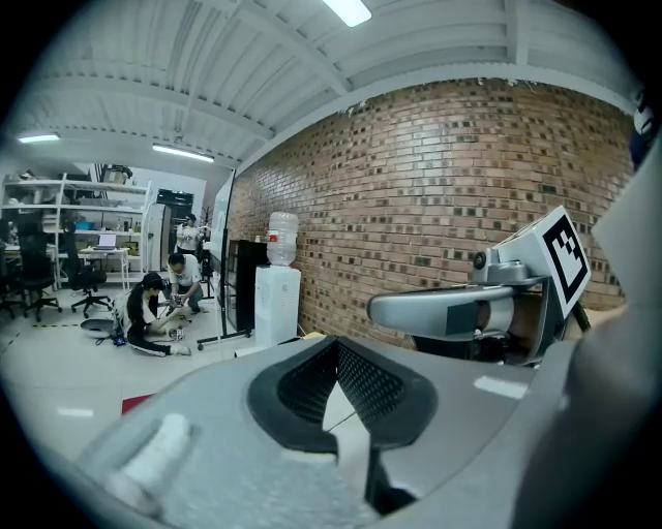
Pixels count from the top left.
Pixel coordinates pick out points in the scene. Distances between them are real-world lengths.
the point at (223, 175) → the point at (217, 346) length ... 388.0 cm
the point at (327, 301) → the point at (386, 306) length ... 120.9 cm
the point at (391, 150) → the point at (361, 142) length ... 29.1 cm
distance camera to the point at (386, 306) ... 10.7 cm
